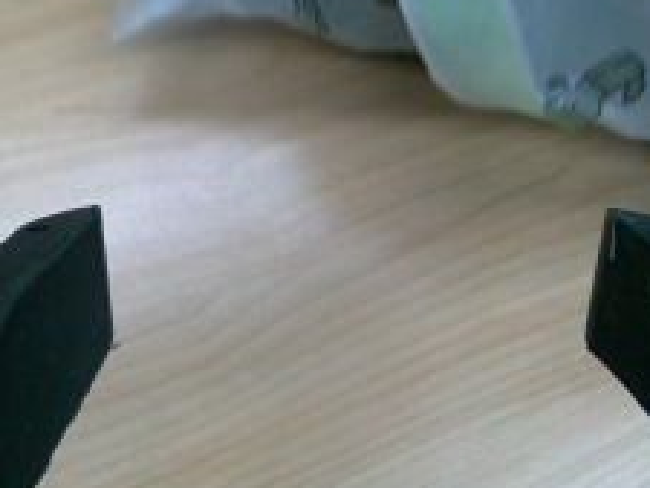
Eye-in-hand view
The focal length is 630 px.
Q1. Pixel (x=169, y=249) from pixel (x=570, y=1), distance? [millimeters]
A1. About 159 millimeters

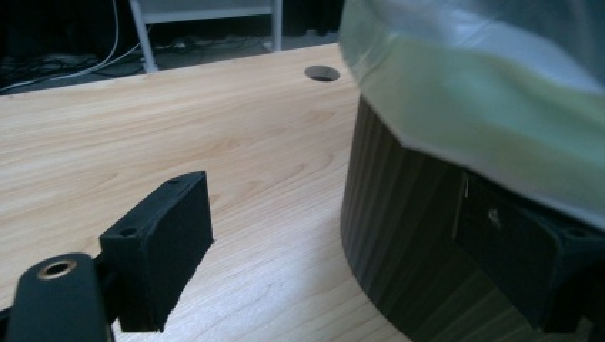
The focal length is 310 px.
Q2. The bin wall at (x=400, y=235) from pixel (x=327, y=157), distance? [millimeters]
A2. About 162 millimeters

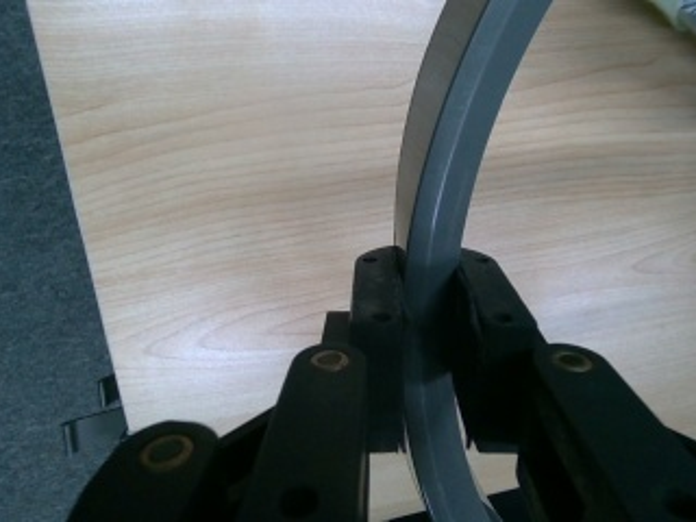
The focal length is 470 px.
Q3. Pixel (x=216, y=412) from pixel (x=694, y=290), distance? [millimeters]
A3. About 324 millimeters

